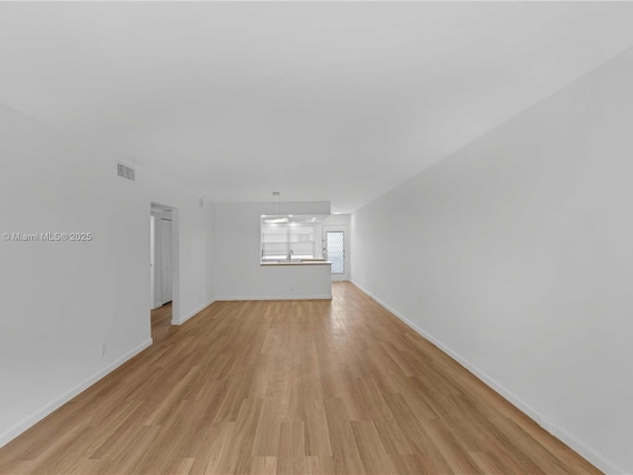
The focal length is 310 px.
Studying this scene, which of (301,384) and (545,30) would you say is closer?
(545,30)

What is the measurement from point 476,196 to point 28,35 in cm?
370

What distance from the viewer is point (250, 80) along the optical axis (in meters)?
1.97

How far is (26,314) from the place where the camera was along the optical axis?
2349mm

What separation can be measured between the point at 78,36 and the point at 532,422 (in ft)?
12.9

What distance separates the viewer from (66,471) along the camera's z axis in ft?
6.27

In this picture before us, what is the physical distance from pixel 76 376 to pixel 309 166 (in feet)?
11.4

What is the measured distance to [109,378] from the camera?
321 cm

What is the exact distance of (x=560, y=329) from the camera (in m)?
2.31

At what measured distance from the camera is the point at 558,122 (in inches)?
90.6

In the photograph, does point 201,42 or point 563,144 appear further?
point 563,144

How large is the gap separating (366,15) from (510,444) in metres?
2.87

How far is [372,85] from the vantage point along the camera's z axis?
2.08 meters

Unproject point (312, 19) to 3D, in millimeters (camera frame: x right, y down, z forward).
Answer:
(-21, -1024, 1448)

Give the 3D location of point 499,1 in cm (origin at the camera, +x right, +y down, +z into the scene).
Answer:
(82, -105, 141)

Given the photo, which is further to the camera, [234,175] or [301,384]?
[234,175]

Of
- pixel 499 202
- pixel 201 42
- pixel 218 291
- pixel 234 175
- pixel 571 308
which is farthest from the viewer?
pixel 218 291

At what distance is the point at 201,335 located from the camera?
4821mm

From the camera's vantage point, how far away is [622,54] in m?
1.86

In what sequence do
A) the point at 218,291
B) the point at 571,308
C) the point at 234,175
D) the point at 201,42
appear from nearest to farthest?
the point at 201,42 < the point at 571,308 < the point at 234,175 < the point at 218,291

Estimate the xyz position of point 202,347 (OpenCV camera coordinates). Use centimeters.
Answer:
(-160, 153, 424)

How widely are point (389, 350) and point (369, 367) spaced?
675mm

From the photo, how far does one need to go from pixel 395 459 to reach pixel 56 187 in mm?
3504
